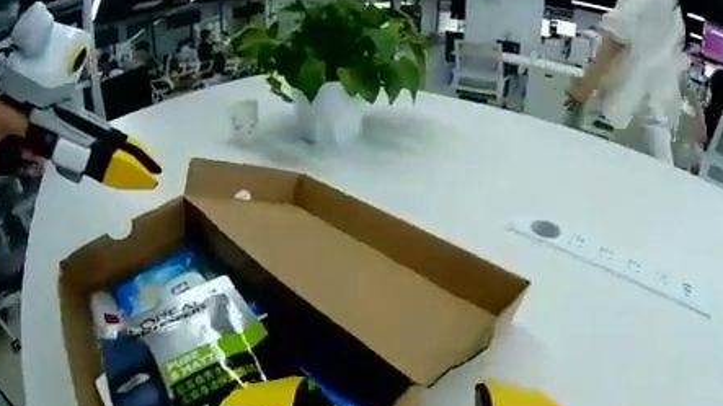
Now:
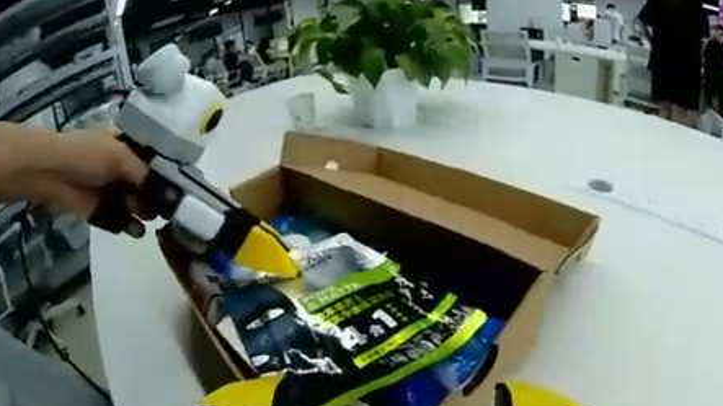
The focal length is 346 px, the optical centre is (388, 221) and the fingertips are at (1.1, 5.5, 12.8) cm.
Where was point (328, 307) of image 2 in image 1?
[189, 379]
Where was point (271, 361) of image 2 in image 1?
out of view
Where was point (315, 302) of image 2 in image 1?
[178, 372]
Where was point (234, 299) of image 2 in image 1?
[113, 351]
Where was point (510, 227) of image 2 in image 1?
[428, 283]
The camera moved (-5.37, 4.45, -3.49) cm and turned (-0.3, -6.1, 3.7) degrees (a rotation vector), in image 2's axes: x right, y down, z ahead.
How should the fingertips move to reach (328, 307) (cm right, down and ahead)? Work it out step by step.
Match in image 1: (189, 379)
Lens distortion: too large to triangulate
Depth by eye ≈ 20.6 cm
Right of the camera ≈ -3.7 cm
Down from the camera ≈ 5.3 cm
Offset = (right, down, depth) − fingertips = (-3.7, 5.3, 20.6) − (1.1, 5.5, 12.8) = (-4.8, -0.2, 7.8) cm
Would closing now pinch that exact spot? no
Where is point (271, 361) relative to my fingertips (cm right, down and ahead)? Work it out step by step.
Match in image 1: out of view, so can't triangulate
Depth by eye ≈ 17.1 cm
Right of the camera ≈ -6.4 cm
Down from the camera ≈ 7.7 cm
Offset = (right, down, depth) − fingertips = (-6.4, 7.7, 17.1) − (1.1, 5.5, 12.8) = (-7.5, 2.2, 4.3) cm
Would closing now pinch that exact spot? no
